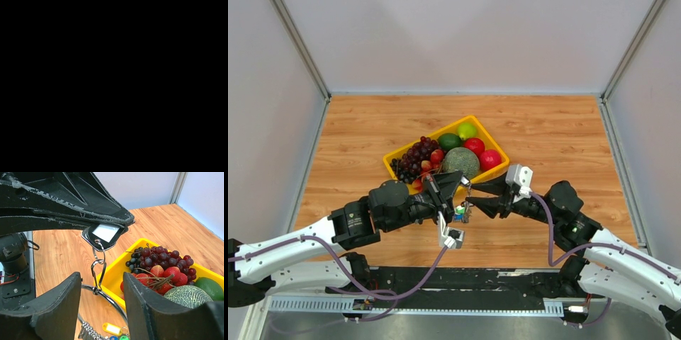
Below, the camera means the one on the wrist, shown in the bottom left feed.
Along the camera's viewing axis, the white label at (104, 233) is 0.130 m out.
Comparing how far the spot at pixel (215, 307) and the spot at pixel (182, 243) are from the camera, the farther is the spot at pixel (182, 243).
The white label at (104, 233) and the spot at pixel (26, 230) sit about 0.064 m from each other.
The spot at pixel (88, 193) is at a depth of 0.138 m.
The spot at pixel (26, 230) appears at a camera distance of 0.134 m.
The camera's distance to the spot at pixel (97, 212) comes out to 0.125 m.
